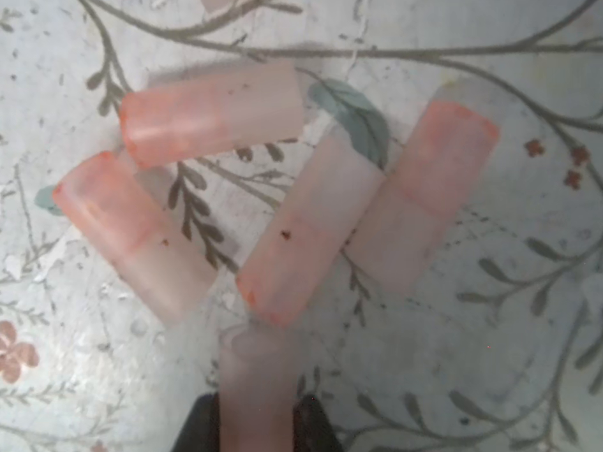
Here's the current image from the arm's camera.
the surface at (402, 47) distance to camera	9.2 centimetres
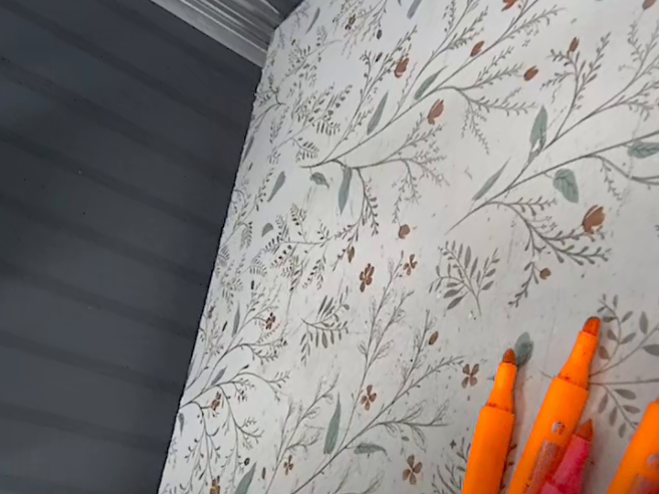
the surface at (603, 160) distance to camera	28.9 centimetres
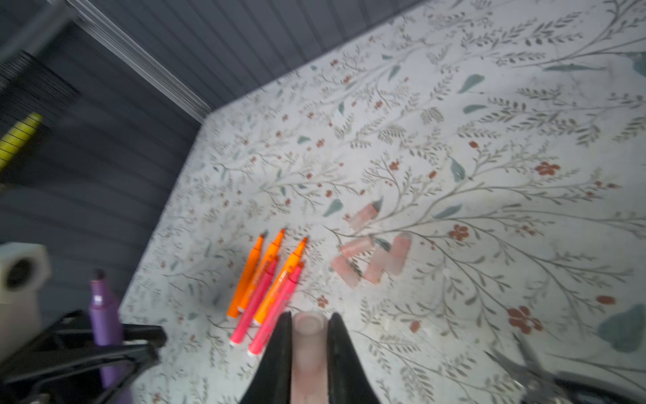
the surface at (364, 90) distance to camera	38.2 centimetres
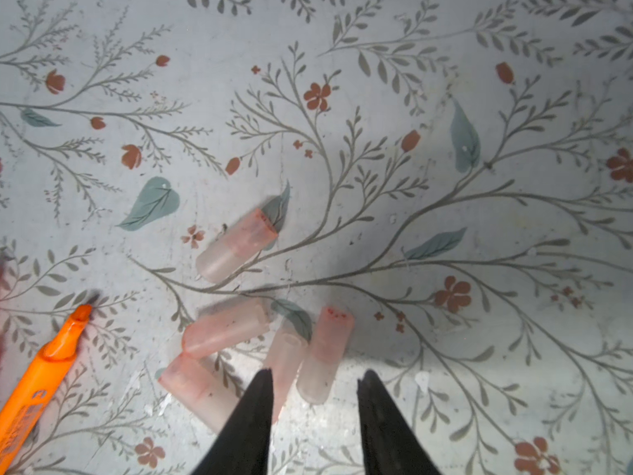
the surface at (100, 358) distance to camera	14.1 centimetres
